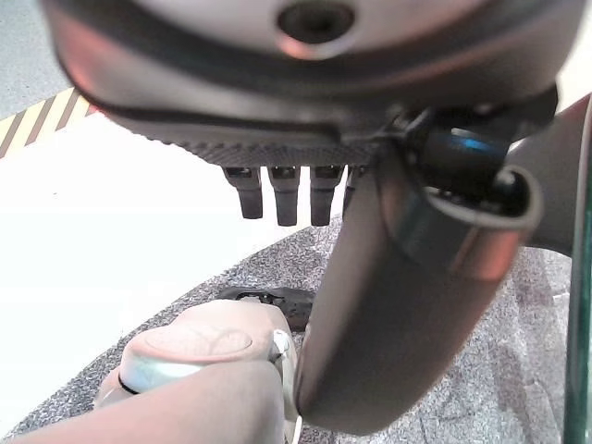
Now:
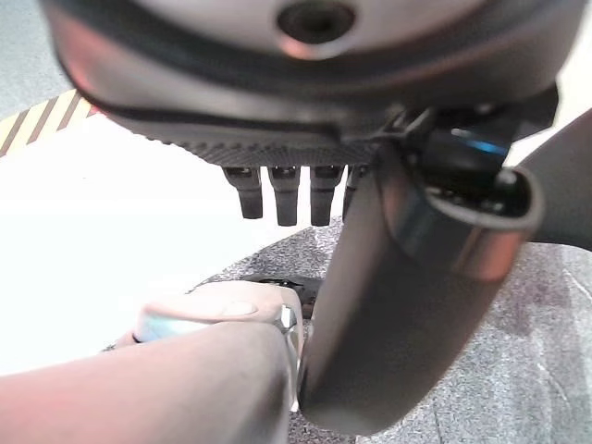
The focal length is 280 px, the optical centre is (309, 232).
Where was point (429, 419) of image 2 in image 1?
[415, 426]
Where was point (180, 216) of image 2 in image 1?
[155, 230]
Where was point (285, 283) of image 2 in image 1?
[265, 297]
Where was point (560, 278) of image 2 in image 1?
[541, 277]
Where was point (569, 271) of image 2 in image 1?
[550, 269]
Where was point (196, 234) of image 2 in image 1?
[172, 247]
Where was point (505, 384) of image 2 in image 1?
[489, 386]
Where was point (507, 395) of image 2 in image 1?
[492, 397]
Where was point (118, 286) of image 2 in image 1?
[92, 305]
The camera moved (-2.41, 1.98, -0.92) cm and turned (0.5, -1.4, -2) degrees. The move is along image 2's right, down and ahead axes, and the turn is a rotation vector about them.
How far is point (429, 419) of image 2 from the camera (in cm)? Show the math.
Same point in image 1: (415, 426)
Lens distortion: small
Corrected for the turn = (415, 426) rotated by (-0.5, 1.4, 2) degrees = (417, 435)
Disparity in y = 435 - 419 = 16 px
Pixels from centre = 435 - 232 = 203 px
Depth = (focal length × move down - pixels from centre × move ahead) / disparity = (280 × 1.98 - 203 × (-0.92)) / 16 = (554.4 - (-186.76)) / 16 = 741.16 / 16 = 46.3 cm
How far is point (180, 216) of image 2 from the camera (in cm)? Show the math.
Same point in image 1: (155, 230)
Lens distortion: small
Corrected for the turn = (155, 230) rotated by (-0.5, 1.4, 2) degrees = (164, 227)
Disparity in x = 164 - 180 = -16 px
Pixels from centre = 164 - 309 = -145 px
Depth = (focal length × move right - pixels from centre × move ahead) / disparity = (280 × (-2.41) - (-145) × (-0.92)) / (-16) = (-674.8 - 133.4) / (-16) = -808.2 / (-16) = 50.5 cm
